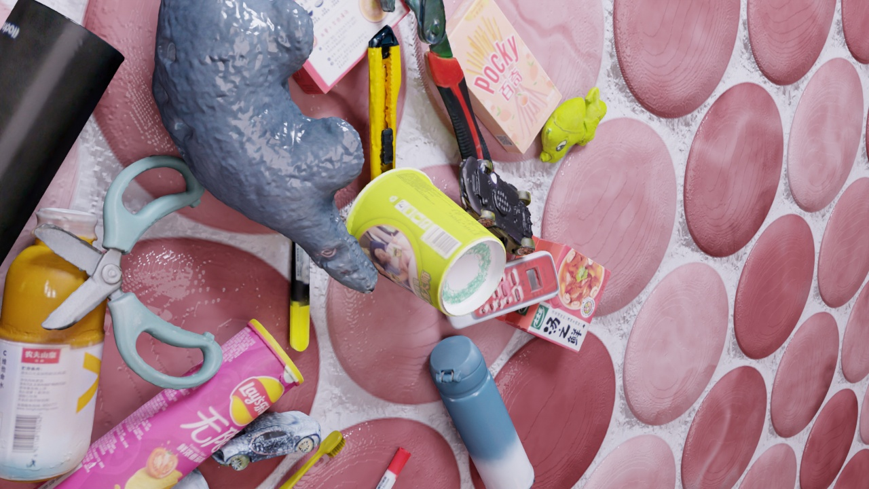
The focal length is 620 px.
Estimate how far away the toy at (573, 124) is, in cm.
72.1
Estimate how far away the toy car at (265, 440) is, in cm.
57.3
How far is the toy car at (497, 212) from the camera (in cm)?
65.3
